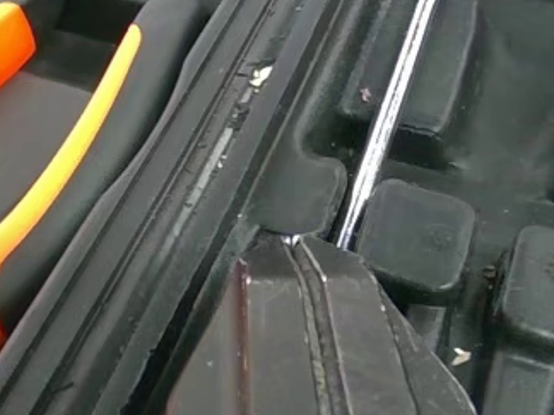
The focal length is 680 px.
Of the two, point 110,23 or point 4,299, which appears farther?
point 110,23

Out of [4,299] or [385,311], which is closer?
[385,311]

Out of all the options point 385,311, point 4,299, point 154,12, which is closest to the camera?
point 385,311

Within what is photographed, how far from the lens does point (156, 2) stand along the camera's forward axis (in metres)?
0.133

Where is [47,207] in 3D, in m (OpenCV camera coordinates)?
(-0.036, 0.000, 0.103)

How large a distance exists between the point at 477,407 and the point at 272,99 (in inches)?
2.32

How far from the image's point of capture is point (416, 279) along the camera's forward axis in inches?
4.08

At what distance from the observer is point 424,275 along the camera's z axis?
0.341 ft

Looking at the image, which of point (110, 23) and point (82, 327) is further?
point (110, 23)

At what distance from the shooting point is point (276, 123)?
116mm

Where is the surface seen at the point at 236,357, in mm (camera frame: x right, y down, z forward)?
(-4, 15, 65)

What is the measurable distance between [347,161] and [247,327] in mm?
66

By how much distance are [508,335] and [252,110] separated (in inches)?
2.12

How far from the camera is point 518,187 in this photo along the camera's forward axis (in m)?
0.132

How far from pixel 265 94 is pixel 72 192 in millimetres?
37

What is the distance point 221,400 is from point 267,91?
6.9 cm

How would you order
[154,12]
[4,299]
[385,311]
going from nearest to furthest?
1. [385,311]
2. [4,299]
3. [154,12]

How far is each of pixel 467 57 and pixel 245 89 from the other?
1.95 inches

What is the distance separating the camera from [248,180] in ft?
0.360

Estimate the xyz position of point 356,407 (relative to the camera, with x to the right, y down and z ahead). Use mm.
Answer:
(7, 18, 61)

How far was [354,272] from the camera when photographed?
8.4cm

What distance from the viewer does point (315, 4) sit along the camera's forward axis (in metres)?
0.131

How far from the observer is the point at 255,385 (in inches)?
2.40
